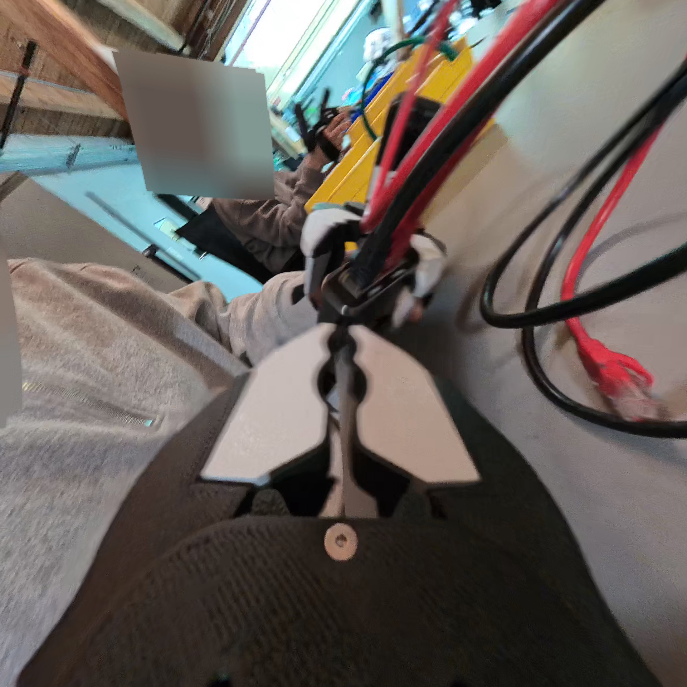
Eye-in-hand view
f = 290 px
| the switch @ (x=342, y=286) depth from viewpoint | 15.1 cm |
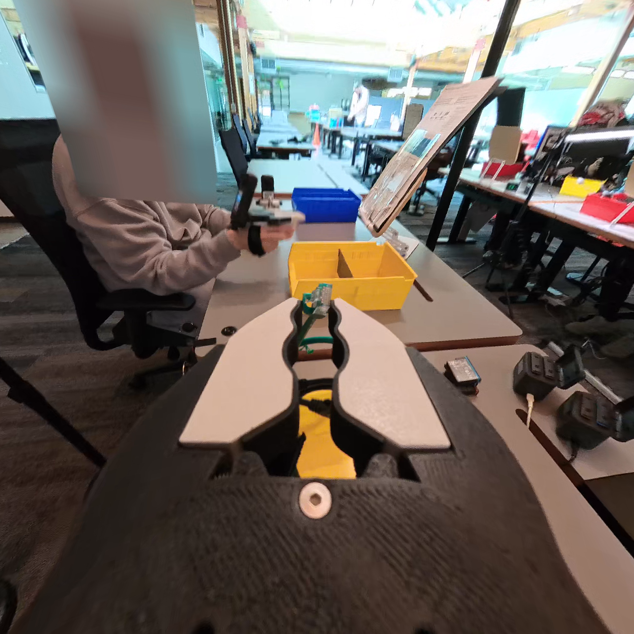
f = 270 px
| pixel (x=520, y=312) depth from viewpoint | 200.7 cm |
